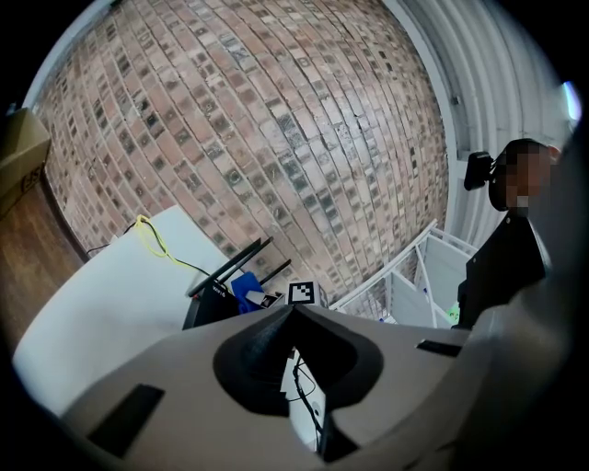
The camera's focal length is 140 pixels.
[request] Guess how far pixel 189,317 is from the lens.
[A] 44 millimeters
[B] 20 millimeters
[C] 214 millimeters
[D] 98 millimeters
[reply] C
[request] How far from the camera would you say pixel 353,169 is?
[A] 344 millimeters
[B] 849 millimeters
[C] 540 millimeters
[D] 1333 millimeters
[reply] C
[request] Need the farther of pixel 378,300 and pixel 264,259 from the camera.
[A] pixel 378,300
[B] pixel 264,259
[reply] A
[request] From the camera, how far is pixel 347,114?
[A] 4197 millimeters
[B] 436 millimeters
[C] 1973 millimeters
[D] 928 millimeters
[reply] B
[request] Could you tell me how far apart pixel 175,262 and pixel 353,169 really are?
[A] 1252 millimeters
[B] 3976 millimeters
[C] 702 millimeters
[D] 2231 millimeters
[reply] C
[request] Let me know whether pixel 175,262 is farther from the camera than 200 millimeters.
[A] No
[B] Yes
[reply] B
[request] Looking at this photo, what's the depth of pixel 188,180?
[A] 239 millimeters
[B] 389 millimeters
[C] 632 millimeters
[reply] B
